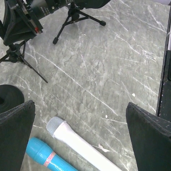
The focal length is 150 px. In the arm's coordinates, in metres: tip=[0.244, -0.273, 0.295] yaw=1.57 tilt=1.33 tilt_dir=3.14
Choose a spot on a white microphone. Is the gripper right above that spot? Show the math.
White microphone: pixel (78, 142)
Going straight down, the gripper lands at: (82, 138)
Gap right in the image: about -0.007 m
Gap up in the image: about -0.012 m
Image right, in the arm's axes = (cos(yaw), sin(yaw)) = (cos(1.57), sin(1.57)) = (0.001, 1.000)
Image up, in the arm's axes = (-sin(yaw), cos(yaw)) = (-1.000, 0.001)
Move = gap right * image right + gap up * image up = -0.007 * (0.001, 1.000) + (-0.012) * (-1.000, 0.001) = (0.012, -0.007) m
Goal = tip + move = (0.244, -0.273) + (0.012, -0.007) = (0.256, -0.280) m
Distance to move = sqrt(0.012^2 + (-0.007)^2) = 0.014 m
Lined up (within 0.02 m)? 0.014 < 0.02, so yes
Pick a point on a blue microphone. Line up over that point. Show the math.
Blue microphone: pixel (46, 156)
Going straight down, the gripper lands at: (82, 138)
Gap right in the image: about -0.079 m
Gap up in the image: about -0.045 m
Image right, in the arm's axes = (cos(yaw), sin(yaw)) = (cos(1.57), sin(1.57)) = (0.001, 1.000)
Image up, in the arm's axes = (-sin(yaw), cos(yaw)) = (-1.000, 0.001)
Move = gap right * image right + gap up * image up = -0.079 * (0.001, 1.000) + (-0.045) * (-1.000, 0.001) = (0.045, -0.079) m
Goal = tip + move = (0.244, -0.273) + (0.045, -0.079) = (0.289, -0.352) m
Distance to move = sqrt(0.045^2 + (-0.079)^2) = 0.091 m
Lined up already (within 0.02 m)? 0.091 >= 0.02, so no
